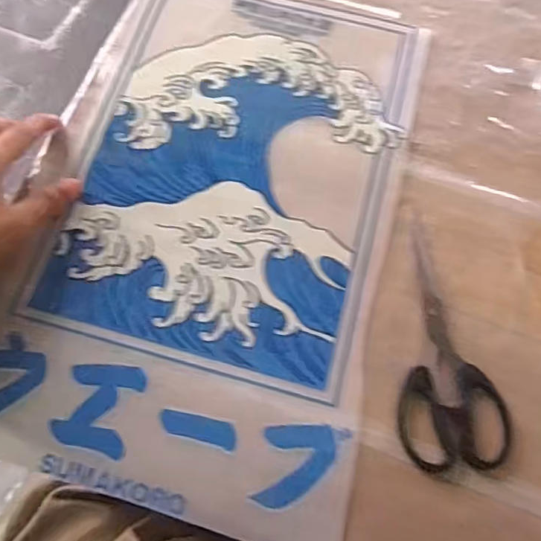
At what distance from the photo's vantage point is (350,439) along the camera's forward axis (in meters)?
0.344

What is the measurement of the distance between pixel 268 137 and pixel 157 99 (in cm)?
9.7

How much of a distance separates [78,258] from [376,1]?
0.339 metres

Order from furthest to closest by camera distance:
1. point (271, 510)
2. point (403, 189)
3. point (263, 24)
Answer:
point (263, 24) → point (403, 189) → point (271, 510)

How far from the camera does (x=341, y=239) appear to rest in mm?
398

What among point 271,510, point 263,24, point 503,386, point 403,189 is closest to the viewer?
point 271,510

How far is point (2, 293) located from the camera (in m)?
0.365

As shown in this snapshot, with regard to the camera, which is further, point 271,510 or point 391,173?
point 391,173

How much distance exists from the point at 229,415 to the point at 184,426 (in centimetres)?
3.0

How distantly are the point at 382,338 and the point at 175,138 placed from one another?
8.59 inches

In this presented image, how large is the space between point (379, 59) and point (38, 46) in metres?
1.303

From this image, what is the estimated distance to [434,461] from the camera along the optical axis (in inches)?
13.40

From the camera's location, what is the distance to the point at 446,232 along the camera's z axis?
1.319 feet

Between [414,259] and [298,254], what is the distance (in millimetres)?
83

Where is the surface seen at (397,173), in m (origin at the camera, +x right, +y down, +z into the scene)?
(0.096, -0.074, 0.417)

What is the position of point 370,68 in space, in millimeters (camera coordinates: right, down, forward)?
(83, -168, 453)

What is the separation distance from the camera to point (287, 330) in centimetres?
37.2

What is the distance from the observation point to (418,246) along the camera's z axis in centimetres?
39.7

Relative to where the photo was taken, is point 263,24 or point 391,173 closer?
point 391,173

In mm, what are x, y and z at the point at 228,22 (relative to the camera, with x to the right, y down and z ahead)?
(-37, -213, 460)

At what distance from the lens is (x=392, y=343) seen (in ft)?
1.215

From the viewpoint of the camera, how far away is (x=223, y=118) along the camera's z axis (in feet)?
1.402

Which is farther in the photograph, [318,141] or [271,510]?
[318,141]
